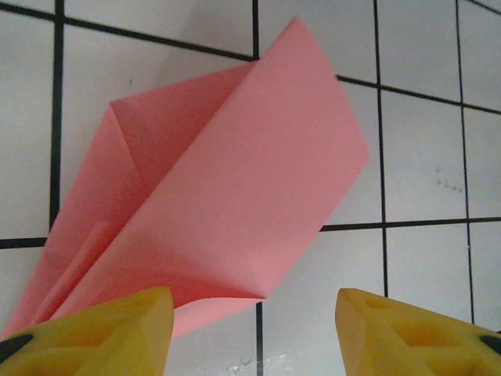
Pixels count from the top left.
the paper located at x=146, y=227 offset from gripper (L/R) = Left by 4.5 centimeters
fingertips to the paper located at x=146, y=227 along approach axis = 4.1 centimeters
